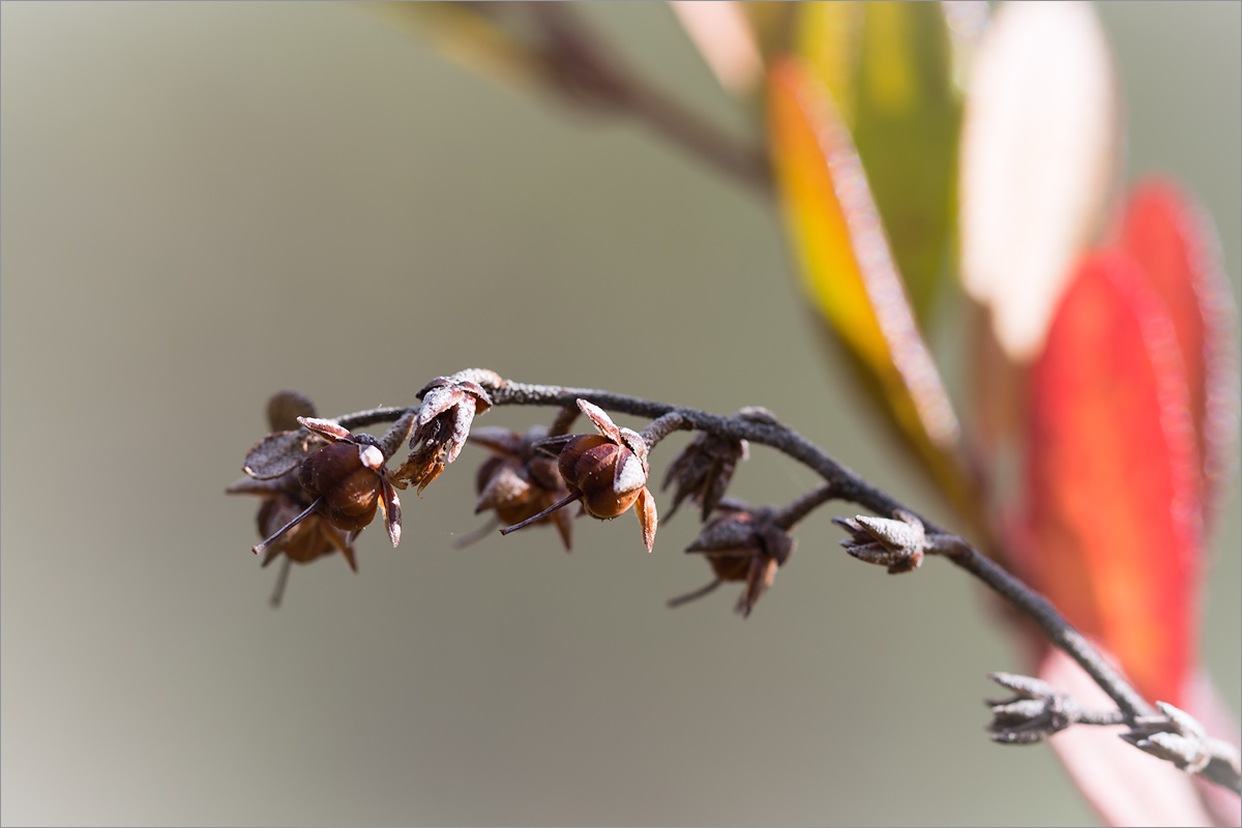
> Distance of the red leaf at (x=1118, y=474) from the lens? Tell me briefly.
About 3.3 inches.
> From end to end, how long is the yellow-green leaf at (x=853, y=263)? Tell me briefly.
Somewhere around 1.0 inches.
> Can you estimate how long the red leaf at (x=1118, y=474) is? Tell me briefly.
Approximately 0.9 inches.
